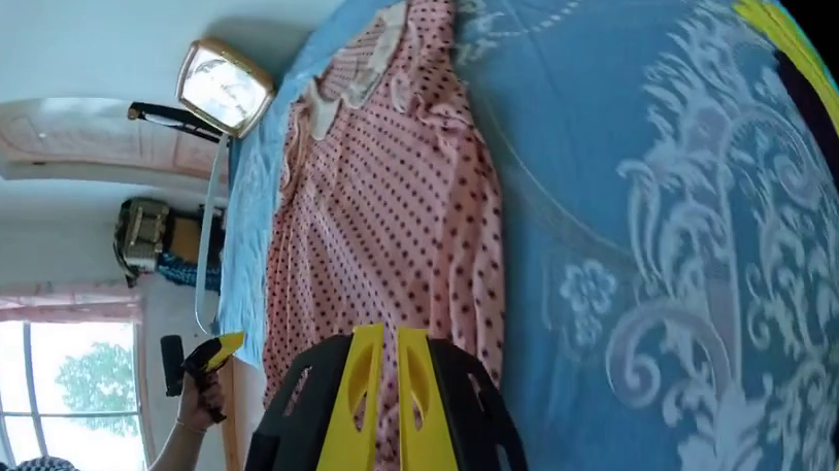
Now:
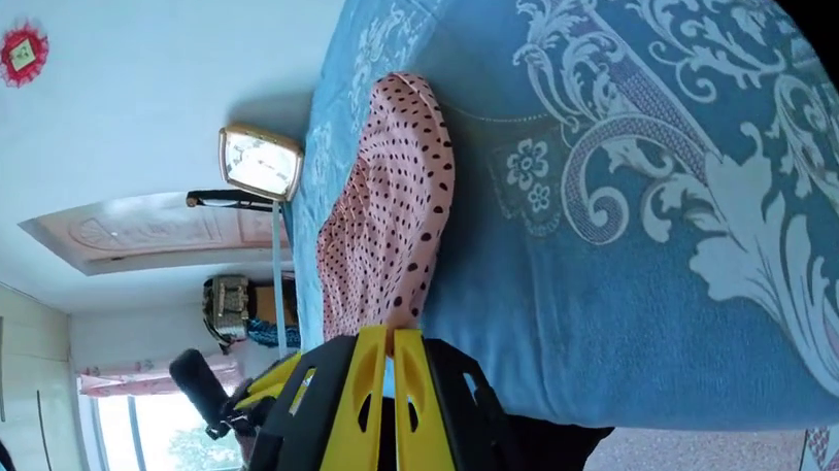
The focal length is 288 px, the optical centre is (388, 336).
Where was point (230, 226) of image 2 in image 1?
[165, 147]
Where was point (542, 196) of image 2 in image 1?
[591, 330]
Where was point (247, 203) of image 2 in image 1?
[193, 128]
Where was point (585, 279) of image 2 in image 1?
[599, 421]
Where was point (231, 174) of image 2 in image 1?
[186, 93]
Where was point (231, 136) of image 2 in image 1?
[202, 52]
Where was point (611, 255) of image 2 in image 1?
[628, 414]
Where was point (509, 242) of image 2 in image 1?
[539, 351]
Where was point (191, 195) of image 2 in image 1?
[134, 106]
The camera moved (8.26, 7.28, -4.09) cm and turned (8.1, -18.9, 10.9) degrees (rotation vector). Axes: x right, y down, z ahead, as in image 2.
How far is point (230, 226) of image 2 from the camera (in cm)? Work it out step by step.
Match in image 1: (165, 147)
Lens distortion: too large to triangulate
Estimated depth ≈ 168.0 cm
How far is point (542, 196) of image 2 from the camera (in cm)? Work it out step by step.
Match in image 1: (591, 330)
Lens distortion: too large to triangulate
Estimated depth ≈ 15.4 cm
